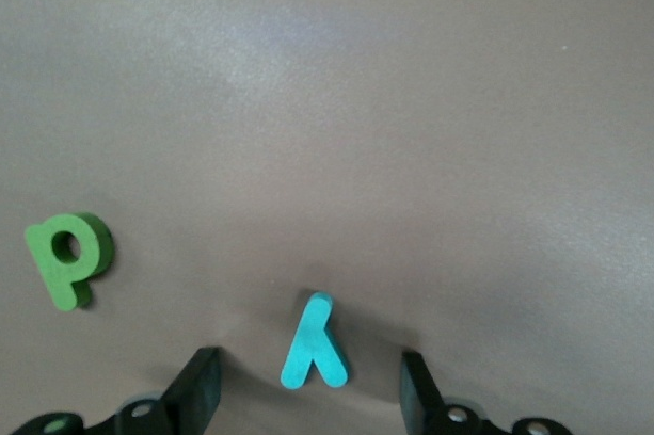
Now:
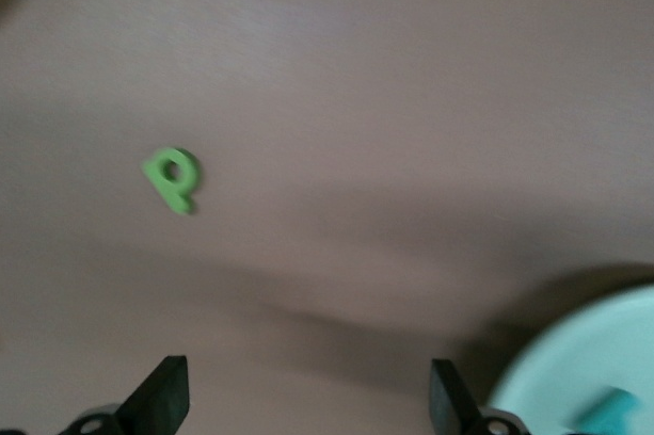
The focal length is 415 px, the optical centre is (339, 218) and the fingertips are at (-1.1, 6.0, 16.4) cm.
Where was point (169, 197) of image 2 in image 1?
[54, 285]
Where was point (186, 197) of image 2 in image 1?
[81, 286]
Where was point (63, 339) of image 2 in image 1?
out of view
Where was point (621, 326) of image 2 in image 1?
out of view
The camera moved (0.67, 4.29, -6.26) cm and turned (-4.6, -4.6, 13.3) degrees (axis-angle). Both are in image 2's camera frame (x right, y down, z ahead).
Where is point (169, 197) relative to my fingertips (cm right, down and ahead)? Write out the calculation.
In image 1: (54, 285)
Lens distortion: small
Corrected for the turn = (54, 285) rotated by (4.6, 4.6, -13.3) degrees = (122, 305)
Disparity in y = 305 - 197 = 108 px
Pixels from centre = 305 - 218 = 87 px
Depth = (focal length * move down - pixels from centre * move ahead) / disparity = (415 * 4.29 - 87 * (-6.26)) / 108 = (1780.35 - (-544.62)) / 108 = 2324.97 / 108 = 21.5 cm
Right of the camera = (x - centre x) * depth / focal length = (169 - 339) * 21.5 / 415 = -8.8 cm
Down from the camera = (y - centre y) * depth / focal length = (197 - 218) * 21.5 / 415 = -1.1 cm
Offset = (right, down, depth) - fingertips = (-8.8, -1.1, 21.5) - (-1.1, 6.0, 16.4) = (-7.7, -7.1, 5.1) cm
Would the fingertips close on that exact spot? no
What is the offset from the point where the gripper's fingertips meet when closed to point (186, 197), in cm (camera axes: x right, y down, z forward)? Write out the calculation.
In image 1: (81, 286)
Lens distortion: small
Corrected for the turn = (81, 286) rotated by (4.6, 4.6, -13.3) degrees = (145, 301)
Disparity in y = 301 - 197 = 104 px
Pixels from centre = 301 - 218 = 83 px
Depth = (focal length * move down - pixels from centre * move ahead) / disparity = (415 * 4.29 - 83 * (-6.26)) / 104 = (1780.35 - (-519.58)) / 104 = 2299.93 / 104 = 22.1 cm
Right of the camera = (x - centre x) * depth / focal length = (186 - 339) * 22.1 / 415 = -8.1 cm
Down from the camera = (y - centre y) * depth / focal length = (197 - 218) * 22.1 / 415 = -1.1 cm
Offset = (right, down, depth) - fingertips = (-8.1, -1.1, 22.1) - (-1.1, 6.0, 16.4) = (-7.0, -7.1, 5.7) cm
Would the fingertips close on that exact spot? no
